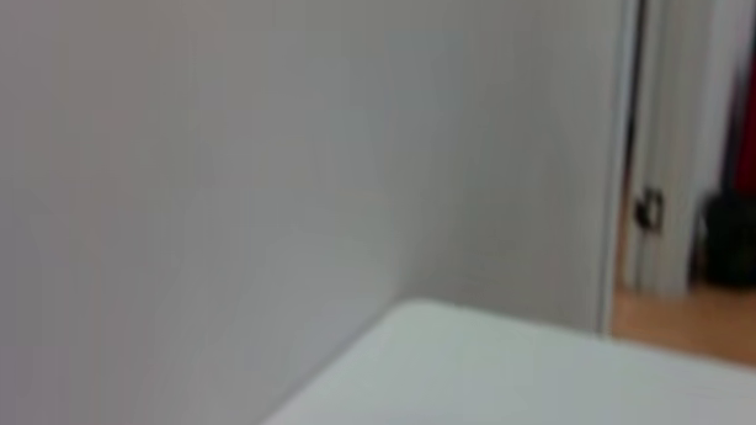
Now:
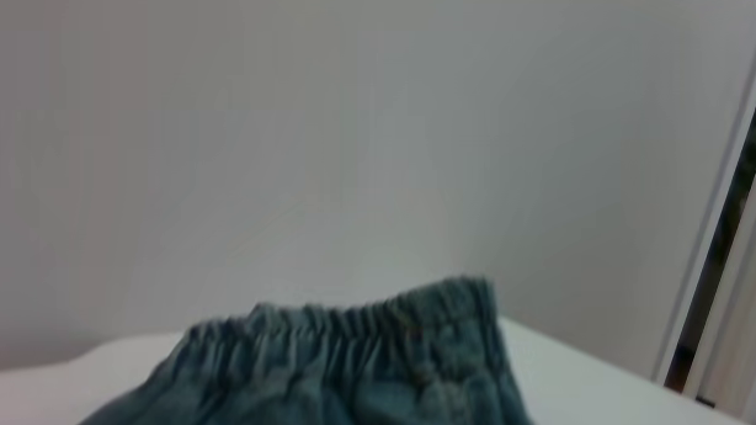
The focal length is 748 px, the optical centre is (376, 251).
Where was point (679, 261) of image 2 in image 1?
[600, 98]
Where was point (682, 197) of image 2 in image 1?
[587, 37]
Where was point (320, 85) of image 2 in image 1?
[169, 203]
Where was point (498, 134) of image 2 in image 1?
[386, 111]
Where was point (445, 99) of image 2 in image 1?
[316, 117]
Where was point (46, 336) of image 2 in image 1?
out of view
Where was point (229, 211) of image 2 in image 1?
[125, 397]
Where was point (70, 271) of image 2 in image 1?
out of view
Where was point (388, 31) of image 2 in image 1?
[221, 93]
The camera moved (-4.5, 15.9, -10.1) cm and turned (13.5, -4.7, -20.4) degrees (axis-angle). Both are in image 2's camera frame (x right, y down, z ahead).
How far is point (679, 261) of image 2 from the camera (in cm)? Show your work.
In image 1: (600, 98)
Lens distortion: small
Corrected for the turn = (600, 98) rotated by (-13.5, 4.7, 20.4) degrees = (675, 371)
Parallax in y = 371 - 261 = 110 px
Pixels from centre = 371 - 251 = 120 px
Depth = (focal length · move down - pixels from centre · move ahead) / parallax = (748 · 15.9 - 120 · (-10.1)) / 110 = (11893.2 - (-1212)) / 110 = 13105.2 / 110 = 119.1 cm
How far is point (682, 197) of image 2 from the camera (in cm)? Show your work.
In image 1: (587, 37)
Lens distortion: small
Corrected for the turn = (587, 37) rotated by (-13.5, 4.7, 20.4) degrees = (679, 309)
Parallax in y = 309 - 197 = 112 px
Pixels from centre = 309 - 251 = 58 px
Depth = (focal length · move down - pixels from centre · move ahead) / parallax = (748 · 15.9 - 58 · (-10.1)) / 112 = (11893.2 - (-585.8)) / 112 = 12479 / 112 = 111.4 cm
